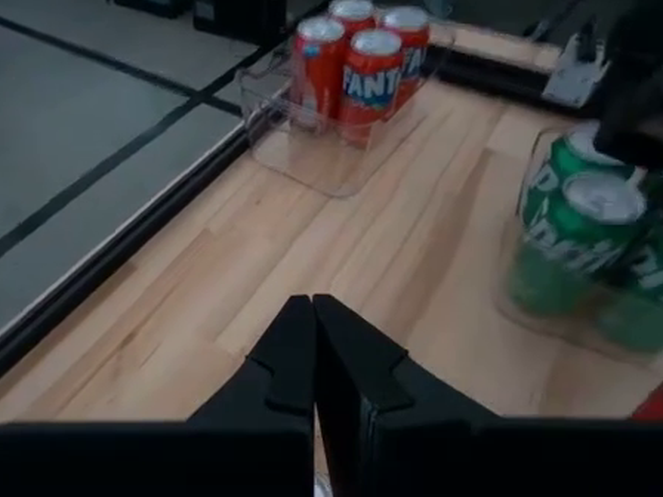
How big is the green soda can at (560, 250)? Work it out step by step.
Physical size ≈ 13.3 cm
Edge pixels: (515, 302), (624, 180)
Size in the image = √((624 - 515)² + (302 - 180)²) = 164 px
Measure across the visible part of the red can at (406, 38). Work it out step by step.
Physical size ≈ 10.4 cm
Edge pixels: (402, 6), (414, 93)
Size in the image = √((414 - 402)² + (93 - 6)²) = 88 px
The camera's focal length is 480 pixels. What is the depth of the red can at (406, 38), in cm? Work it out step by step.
Distance = focal length · physical size / size in the image = 480 · 10.4 / 88 = 56.7 cm
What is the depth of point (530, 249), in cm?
39.6
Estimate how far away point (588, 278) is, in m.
0.38
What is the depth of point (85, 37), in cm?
274.7
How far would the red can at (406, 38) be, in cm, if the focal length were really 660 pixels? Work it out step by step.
Distance = focal length · physical size / size in the image = 660 · 10.4 / 88 = 78.0 cm
